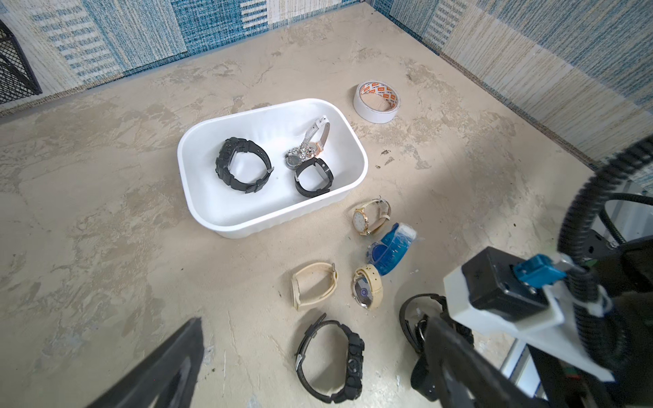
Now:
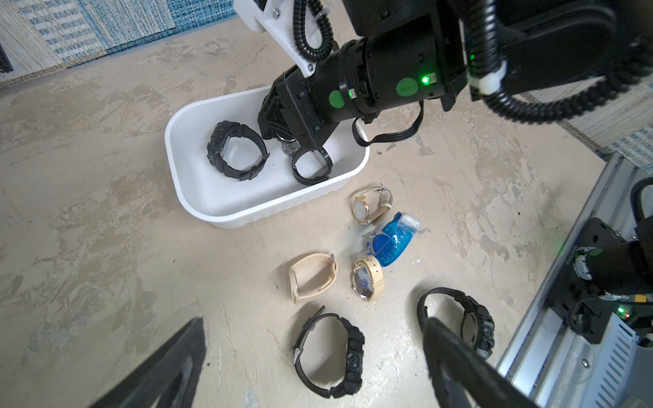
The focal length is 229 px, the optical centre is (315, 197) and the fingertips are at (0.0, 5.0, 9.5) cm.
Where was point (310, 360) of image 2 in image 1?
[312, 367]
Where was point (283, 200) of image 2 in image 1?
[286, 211]
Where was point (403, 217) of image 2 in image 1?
[400, 227]
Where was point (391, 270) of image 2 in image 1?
[390, 279]
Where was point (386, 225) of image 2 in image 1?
[384, 236]
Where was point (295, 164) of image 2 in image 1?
[298, 177]
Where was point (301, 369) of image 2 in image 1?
[303, 375]
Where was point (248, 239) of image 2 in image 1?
[253, 249]
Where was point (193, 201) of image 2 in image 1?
[202, 212]
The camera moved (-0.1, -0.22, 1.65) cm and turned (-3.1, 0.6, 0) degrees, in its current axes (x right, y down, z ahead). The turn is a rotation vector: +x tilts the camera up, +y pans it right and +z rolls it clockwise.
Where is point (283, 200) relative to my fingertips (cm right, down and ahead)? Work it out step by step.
Match in image 1: (286, 211)
Lens distortion: small
With the camera's turn undone = (286, 211) rotated by (3.1, -0.6, 0) degrees = (284, 199)
Parallax in x = 284 - 283 = 1 px, too small to triangulate
Depth by eye: about 25.2 cm
Right of the camera = (x - centre x) * depth / focal length = (283 - 315) * 25.2 / 229 = -3.5 cm
Down from the camera = (y - centre y) * depth / focal length = (200 - 197) * 25.2 / 229 = 0.3 cm
From the fingertips = (right, down, depth) - fingertips = (-3.5, 0.3, 25.2) - (0.0, 5.0, 9.5) = (-3.5, -4.7, 15.7) cm
Between the fingers? no
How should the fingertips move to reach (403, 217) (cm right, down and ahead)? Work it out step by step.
Match in image 1: (400, 227)
Lens distortion: small
With the camera's turn undone = (400, 227) rotated by (3.1, -0.6, 0) degrees = (397, 214)
Parallax in x = 397 - 403 = -6 px, too small to triangulate
Depth by eye: about 25.9 cm
Right of the camera: about 10.0 cm
Down from the camera: about 2.0 cm
From the fingertips = (right, down, depth) - fingertips = (10.0, 2.0, 25.9) - (0.0, 5.0, 9.5) = (10.0, -3.0, 16.4) cm
Between the fingers? no
